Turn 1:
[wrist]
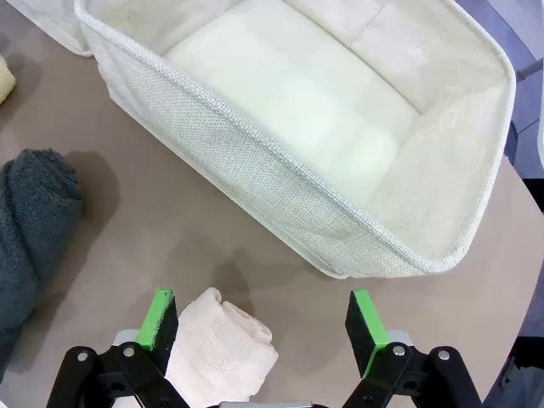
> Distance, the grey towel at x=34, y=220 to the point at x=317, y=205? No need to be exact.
Around 18 centimeters.
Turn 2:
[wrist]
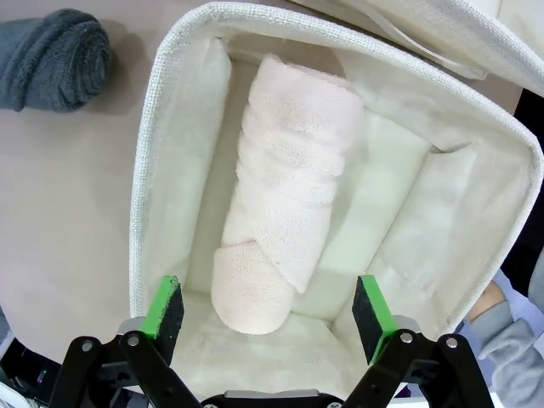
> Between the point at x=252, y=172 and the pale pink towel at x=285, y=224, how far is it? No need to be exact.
Around 4 centimeters.
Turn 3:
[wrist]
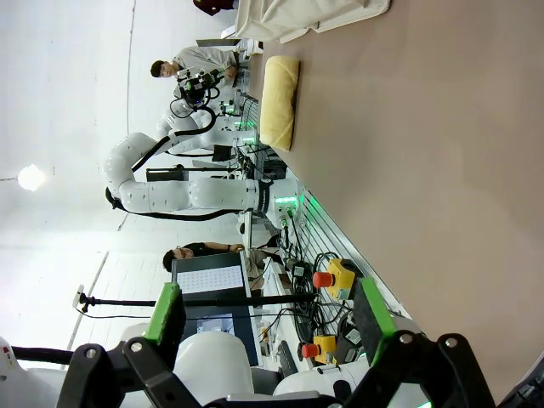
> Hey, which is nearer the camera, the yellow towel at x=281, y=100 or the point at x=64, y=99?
The yellow towel at x=281, y=100.
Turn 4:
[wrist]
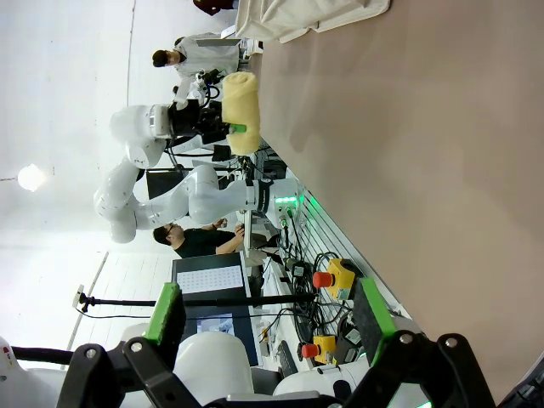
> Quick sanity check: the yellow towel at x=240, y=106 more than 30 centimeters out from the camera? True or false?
True.
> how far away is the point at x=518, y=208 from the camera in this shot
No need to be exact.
Around 17 centimeters.
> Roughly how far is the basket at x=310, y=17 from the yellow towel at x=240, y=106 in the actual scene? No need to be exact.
Around 30 centimeters.
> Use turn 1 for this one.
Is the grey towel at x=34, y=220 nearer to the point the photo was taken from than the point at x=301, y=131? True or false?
True.
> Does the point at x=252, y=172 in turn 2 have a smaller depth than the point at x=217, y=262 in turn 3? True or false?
True.
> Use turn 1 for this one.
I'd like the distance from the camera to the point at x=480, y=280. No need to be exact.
Around 29 centimeters.
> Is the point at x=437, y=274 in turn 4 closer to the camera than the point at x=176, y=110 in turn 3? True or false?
True.
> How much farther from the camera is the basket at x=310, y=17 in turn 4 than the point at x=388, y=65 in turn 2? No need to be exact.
29 centimeters.
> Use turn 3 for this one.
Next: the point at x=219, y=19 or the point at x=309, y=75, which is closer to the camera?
The point at x=309, y=75.
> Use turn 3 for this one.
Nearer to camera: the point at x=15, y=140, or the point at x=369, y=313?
The point at x=369, y=313.
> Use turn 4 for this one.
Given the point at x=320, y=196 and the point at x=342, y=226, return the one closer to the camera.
The point at x=342, y=226.
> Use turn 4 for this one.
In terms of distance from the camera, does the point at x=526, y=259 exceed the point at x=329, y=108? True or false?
False.
